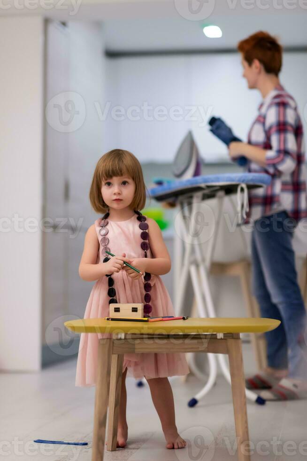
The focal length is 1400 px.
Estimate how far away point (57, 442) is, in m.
4.12
